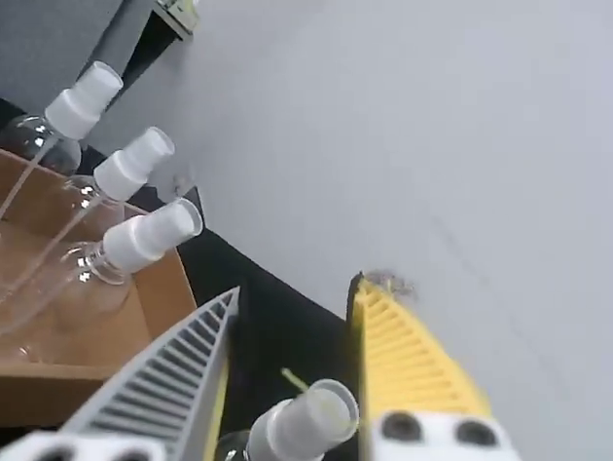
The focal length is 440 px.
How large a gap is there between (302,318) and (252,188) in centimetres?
70.8

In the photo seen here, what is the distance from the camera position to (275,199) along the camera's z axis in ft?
4.081

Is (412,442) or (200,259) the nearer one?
(412,442)

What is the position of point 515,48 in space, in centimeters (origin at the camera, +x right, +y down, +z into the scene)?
(41.9, -36.5, 89.8)

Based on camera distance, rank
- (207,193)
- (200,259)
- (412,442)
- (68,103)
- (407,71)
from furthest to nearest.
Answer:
1. (207,193)
2. (407,71)
3. (200,259)
4. (68,103)
5. (412,442)

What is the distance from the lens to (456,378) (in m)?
0.095

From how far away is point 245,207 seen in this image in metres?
1.314

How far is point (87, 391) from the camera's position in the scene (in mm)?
244

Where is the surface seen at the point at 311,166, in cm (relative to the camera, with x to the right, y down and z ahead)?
(1.4, -17.4, 119.1)

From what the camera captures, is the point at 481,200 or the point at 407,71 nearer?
the point at 481,200

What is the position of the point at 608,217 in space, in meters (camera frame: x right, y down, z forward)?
(0.482, -0.020, 0.720)

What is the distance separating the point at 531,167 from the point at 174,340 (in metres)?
0.854

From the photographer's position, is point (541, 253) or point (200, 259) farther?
point (541, 253)

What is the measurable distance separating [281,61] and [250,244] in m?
0.602

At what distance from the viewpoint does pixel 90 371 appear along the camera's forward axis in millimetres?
241

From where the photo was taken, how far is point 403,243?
956 millimetres

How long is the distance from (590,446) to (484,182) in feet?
1.543

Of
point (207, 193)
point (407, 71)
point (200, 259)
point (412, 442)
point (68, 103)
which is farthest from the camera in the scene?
point (207, 193)

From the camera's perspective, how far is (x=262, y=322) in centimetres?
56.0

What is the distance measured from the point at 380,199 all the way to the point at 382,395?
0.952 metres

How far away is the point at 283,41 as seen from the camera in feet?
4.686

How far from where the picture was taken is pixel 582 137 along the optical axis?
2.535 feet

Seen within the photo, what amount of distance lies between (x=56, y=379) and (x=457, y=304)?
29.65 inches
